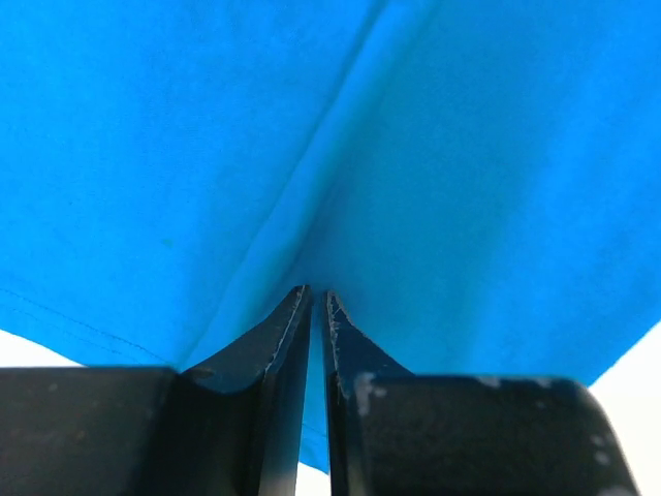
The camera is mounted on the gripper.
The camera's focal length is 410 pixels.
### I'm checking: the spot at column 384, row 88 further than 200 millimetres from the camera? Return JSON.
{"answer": false}

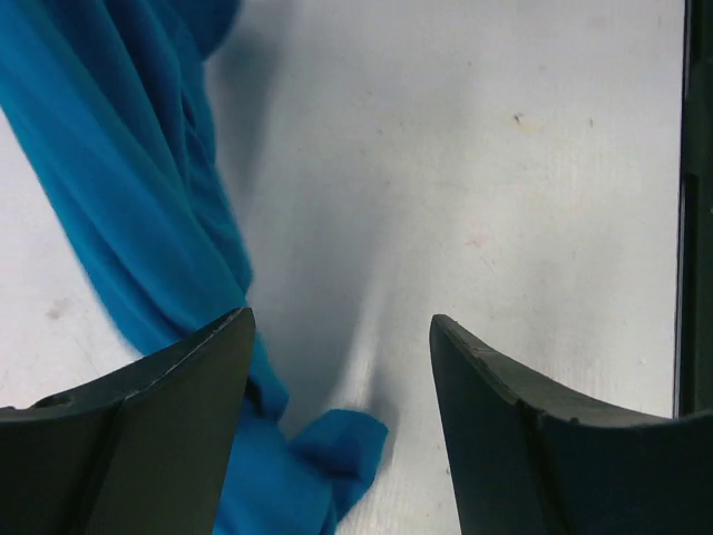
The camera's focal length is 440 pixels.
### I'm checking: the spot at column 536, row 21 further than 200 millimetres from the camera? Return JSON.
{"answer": true}

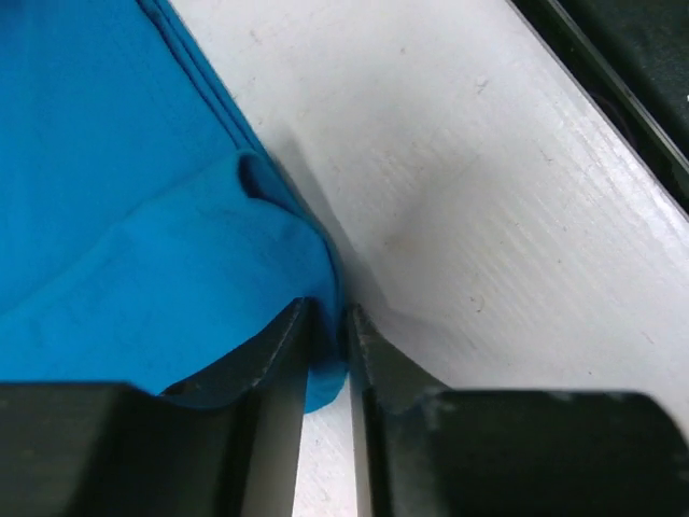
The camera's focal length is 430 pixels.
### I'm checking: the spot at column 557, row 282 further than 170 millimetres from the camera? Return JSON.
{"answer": false}

